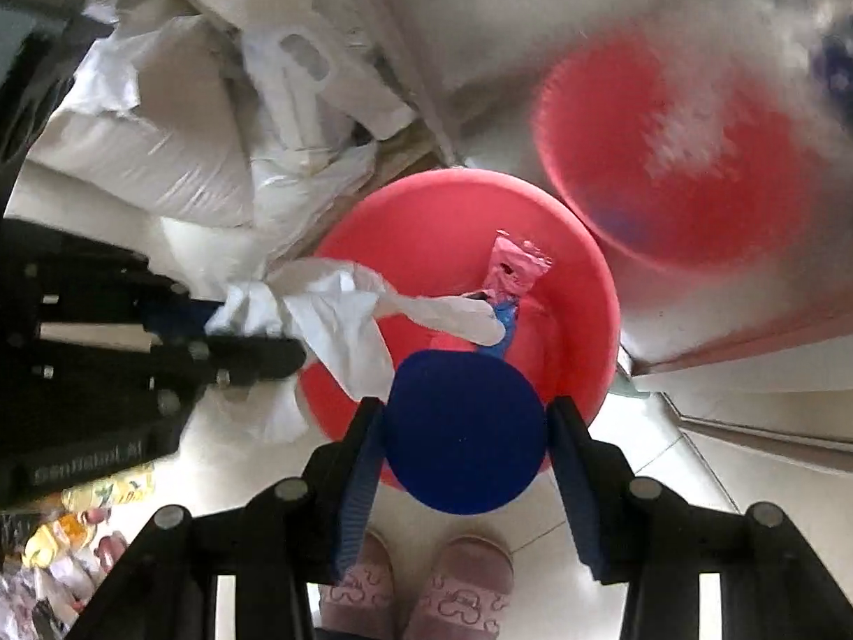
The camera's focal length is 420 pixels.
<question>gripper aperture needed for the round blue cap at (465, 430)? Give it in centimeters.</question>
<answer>Approximately 4.1 centimeters.</answer>
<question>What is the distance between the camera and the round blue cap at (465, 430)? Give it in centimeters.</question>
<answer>Approximately 10.0 centimeters.</answer>
